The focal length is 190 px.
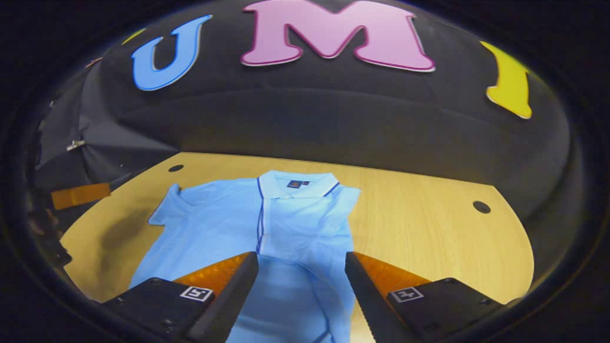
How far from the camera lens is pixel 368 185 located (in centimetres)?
41.7

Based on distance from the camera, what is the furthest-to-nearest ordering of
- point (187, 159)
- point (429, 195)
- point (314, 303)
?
point (187, 159), point (429, 195), point (314, 303)

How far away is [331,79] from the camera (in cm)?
33.2

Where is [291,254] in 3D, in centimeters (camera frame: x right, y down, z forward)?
(-1.8, 12.9, 23.7)

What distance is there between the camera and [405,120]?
14.10 inches

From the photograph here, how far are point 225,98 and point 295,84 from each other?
18.4cm

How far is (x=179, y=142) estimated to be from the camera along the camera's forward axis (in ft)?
1.73

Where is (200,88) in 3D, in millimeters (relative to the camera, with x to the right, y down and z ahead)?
(-270, -251, 393)

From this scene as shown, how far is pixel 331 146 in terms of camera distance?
461 millimetres

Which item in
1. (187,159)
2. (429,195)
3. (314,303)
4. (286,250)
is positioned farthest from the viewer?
(187,159)

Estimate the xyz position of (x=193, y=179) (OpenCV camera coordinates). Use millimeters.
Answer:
(-303, 20, 450)

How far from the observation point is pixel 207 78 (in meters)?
0.37

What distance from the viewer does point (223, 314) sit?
0.188ft

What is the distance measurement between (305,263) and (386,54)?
0.41 metres

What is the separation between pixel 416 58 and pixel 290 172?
413mm

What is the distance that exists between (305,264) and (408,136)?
0.37 metres

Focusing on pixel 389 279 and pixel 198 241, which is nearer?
pixel 389 279

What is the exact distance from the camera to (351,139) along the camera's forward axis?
1.413 ft

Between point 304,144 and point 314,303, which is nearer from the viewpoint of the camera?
point 314,303

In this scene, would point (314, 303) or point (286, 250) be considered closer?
point (314, 303)

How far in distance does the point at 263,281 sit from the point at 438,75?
492 mm

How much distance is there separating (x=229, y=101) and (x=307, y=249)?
1.350 feet

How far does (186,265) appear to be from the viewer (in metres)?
0.20
